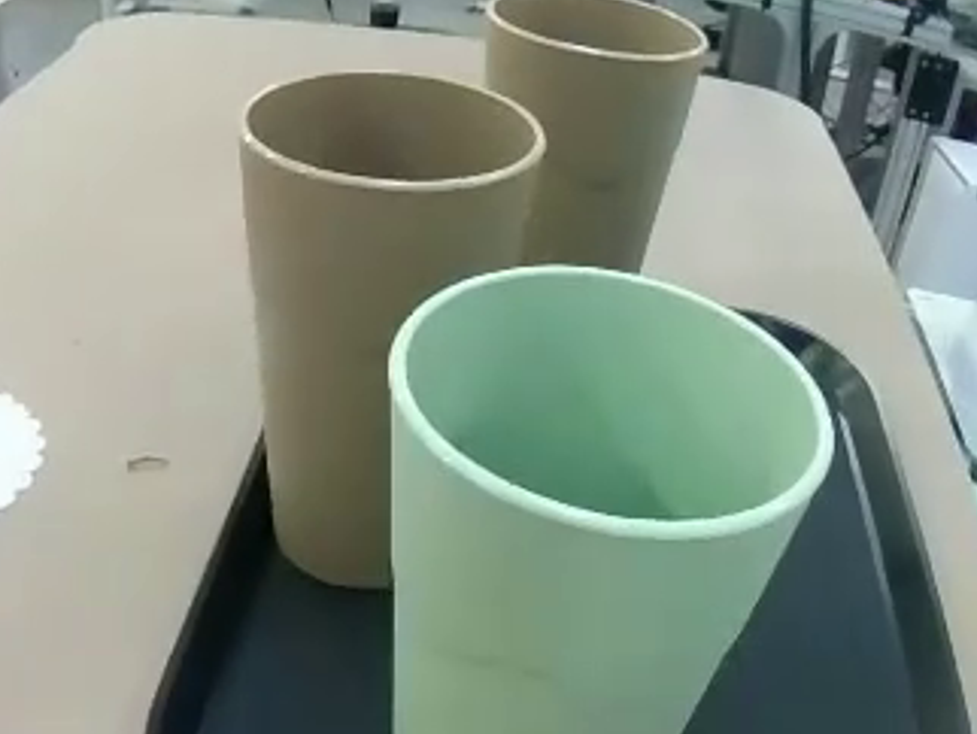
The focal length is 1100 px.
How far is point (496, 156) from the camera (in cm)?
31.9
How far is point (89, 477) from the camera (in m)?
0.419
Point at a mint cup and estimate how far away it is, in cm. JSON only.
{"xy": [596, 583], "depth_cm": 18.6}
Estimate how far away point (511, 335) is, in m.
0.242
